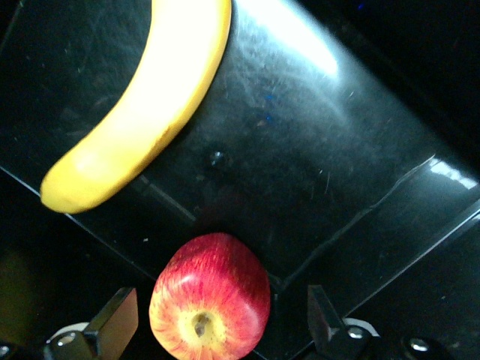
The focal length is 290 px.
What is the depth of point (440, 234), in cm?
19.2
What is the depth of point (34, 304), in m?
0.165
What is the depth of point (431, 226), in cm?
19.1
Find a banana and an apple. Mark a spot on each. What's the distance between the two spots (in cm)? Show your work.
Banana: at (167, 88), depth ≈ 14.3 cm
Apple: at (208, 313), depth ≈ 15.4 cm
Difference in the image plane ≈ 11.7 cm
Depth difference = 15.4 - 14.3 = 1.1 cm
Distance = √(difference in the image plane² + depth difference²) = √(11.7² + 1.1²) = 11.8 cm
